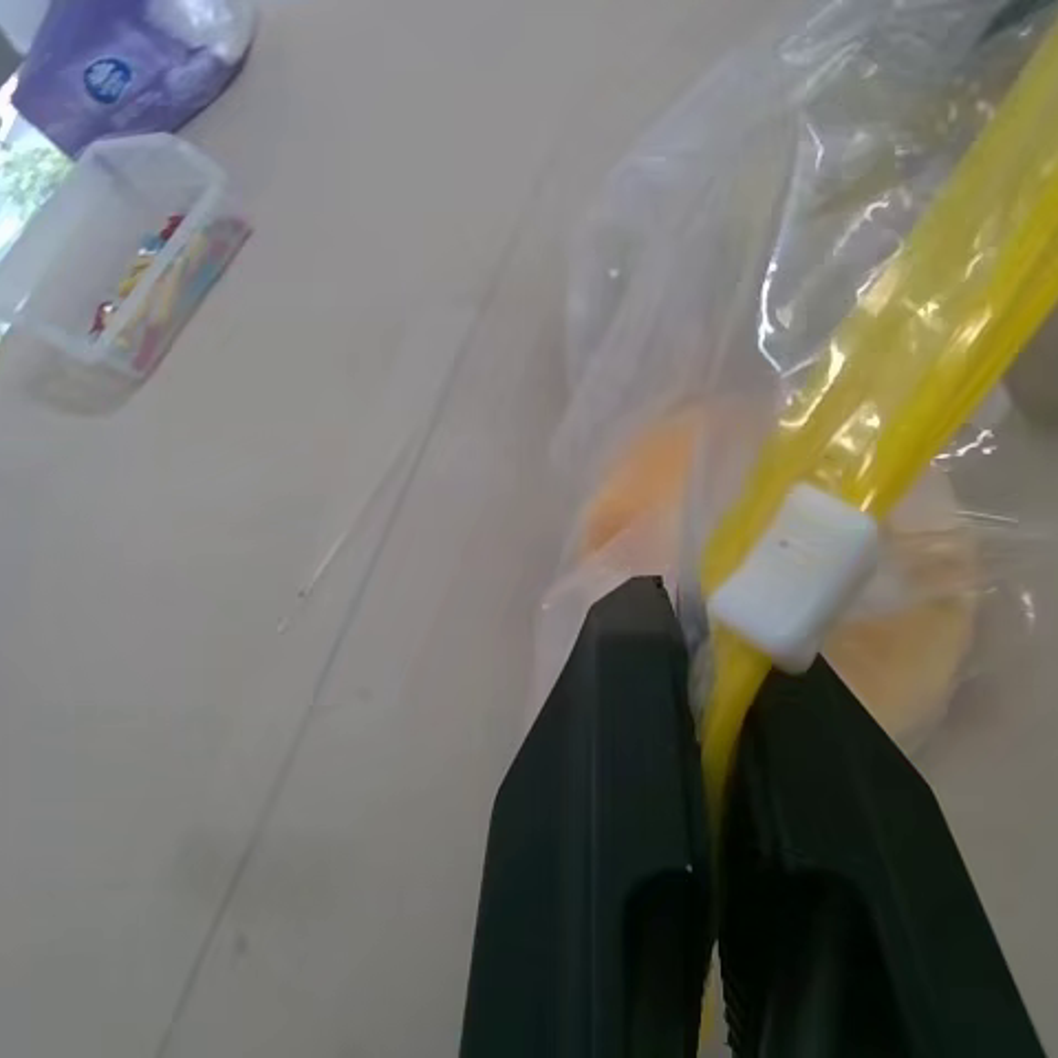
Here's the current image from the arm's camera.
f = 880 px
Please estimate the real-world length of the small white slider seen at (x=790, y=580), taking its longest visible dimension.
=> 13 millimetres
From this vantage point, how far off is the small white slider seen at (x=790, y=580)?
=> 66 millimetres
